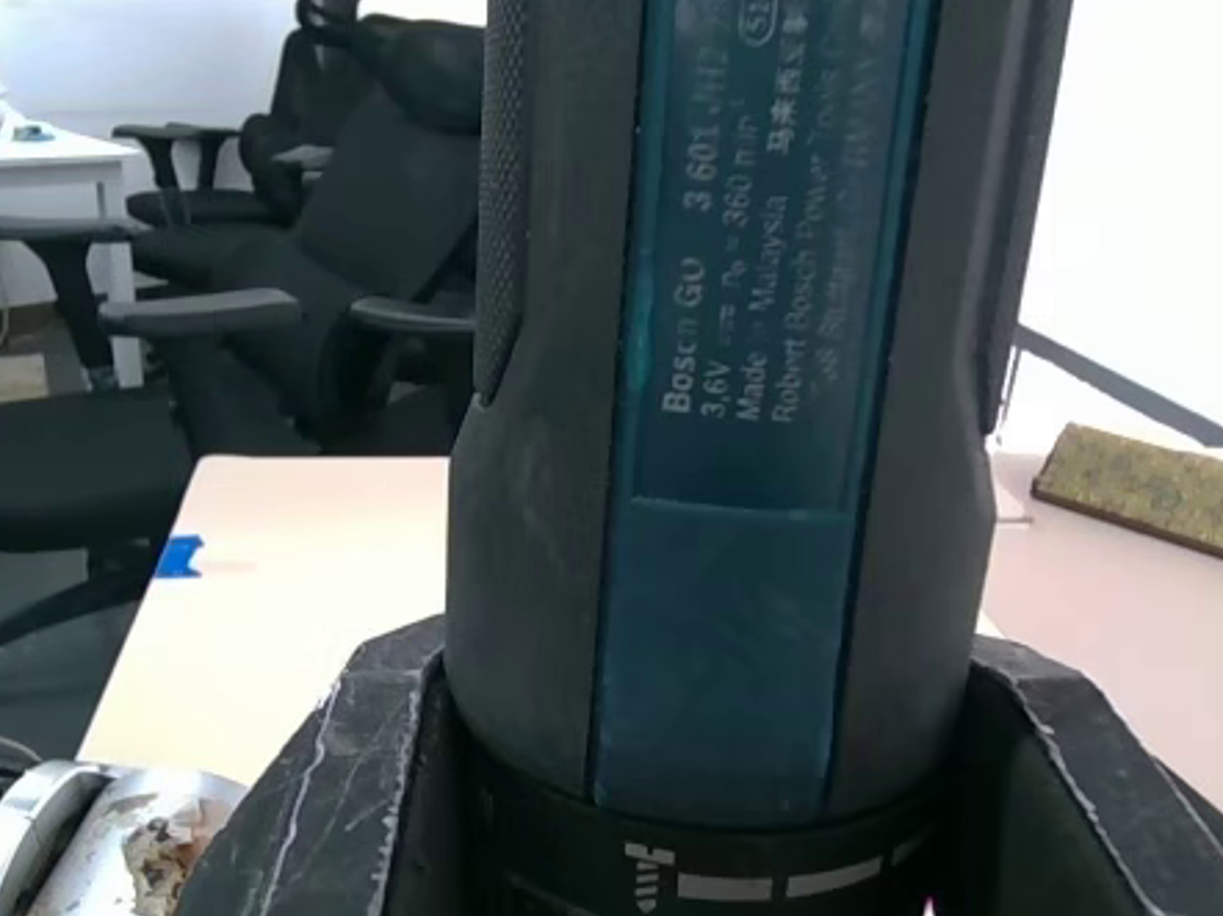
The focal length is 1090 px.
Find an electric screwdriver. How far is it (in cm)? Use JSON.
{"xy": [767, 106], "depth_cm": 5.8}
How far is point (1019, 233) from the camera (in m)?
0.065
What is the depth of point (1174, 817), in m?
0.064
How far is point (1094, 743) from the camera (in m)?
0.069
